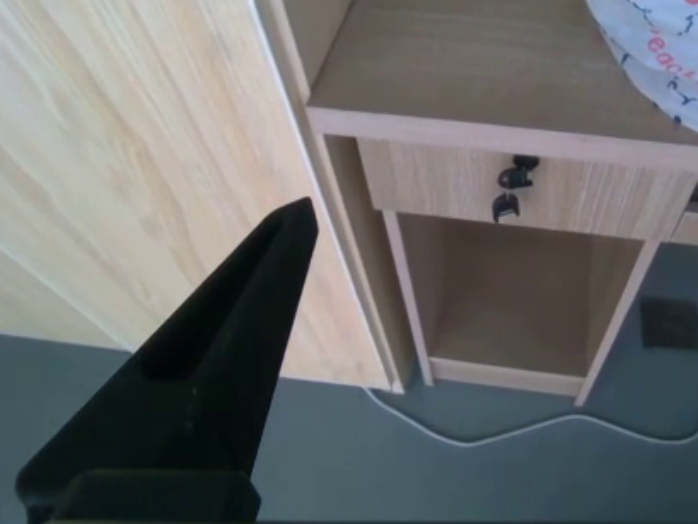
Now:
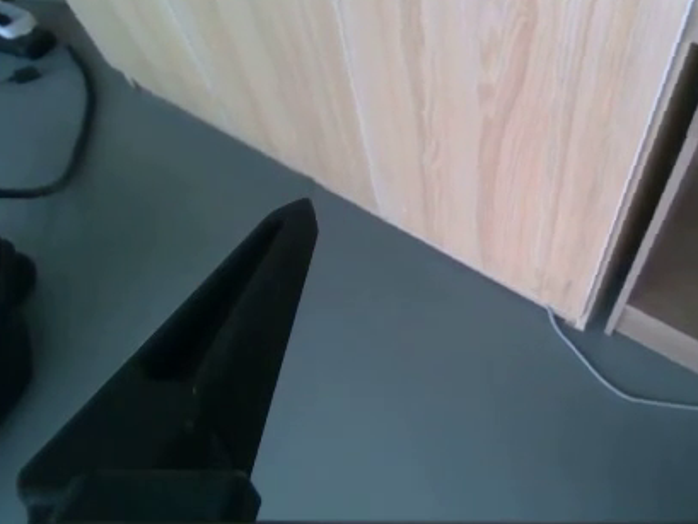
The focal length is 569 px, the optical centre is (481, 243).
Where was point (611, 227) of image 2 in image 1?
[361, 310]
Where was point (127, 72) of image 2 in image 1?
out of view
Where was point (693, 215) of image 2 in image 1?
[474, 236]
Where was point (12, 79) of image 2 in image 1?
out of view
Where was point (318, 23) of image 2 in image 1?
out of view
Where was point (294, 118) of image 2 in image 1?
out of view
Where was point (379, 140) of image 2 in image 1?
[79, 293]
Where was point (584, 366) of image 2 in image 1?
[416, 429]
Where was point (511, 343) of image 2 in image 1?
[333, 437]
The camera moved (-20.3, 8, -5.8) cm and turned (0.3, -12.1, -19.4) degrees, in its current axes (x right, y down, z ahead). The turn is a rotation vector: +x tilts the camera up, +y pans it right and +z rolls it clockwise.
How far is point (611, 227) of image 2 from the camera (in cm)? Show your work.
Match in image 1: (361, 310)
Lens distortion: small
Corrected for the turn = (361, 310) rotated by (-0.3, 12.1, 19.4) degrees = (465, 289)
Disparity in x = 465 - 611 = -146 px
Pixels from centre = 465 - 481 = -16 px
Depth = (focal length × move right - pixels from centre × move ahead) / disparity = (569 × (-20.3) - (-16) × (-5.8)) / (-146) = (-11550.7 - 92.8) / (-146) = -11643.5 / (-146) = 79.8 cm
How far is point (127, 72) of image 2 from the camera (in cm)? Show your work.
Match in image 1: out of view, so can't triangulate
Estimated depth ≈ 124.8 cm
